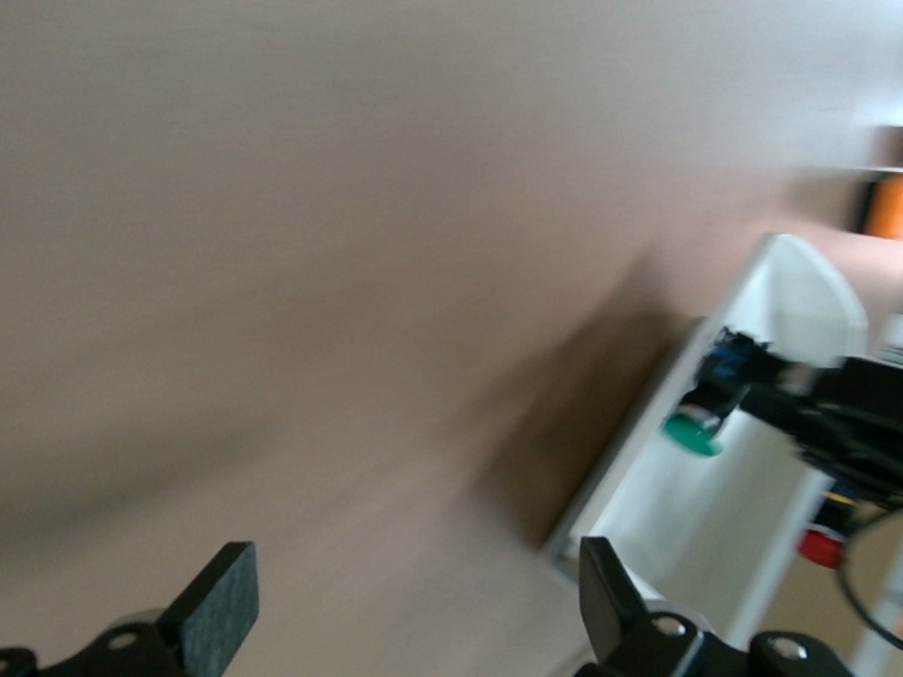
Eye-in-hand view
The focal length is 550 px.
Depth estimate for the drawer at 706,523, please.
Around 44.3cm
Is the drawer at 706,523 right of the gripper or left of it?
Right
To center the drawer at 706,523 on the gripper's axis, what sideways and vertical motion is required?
21.4cm right, then 10.8cm down
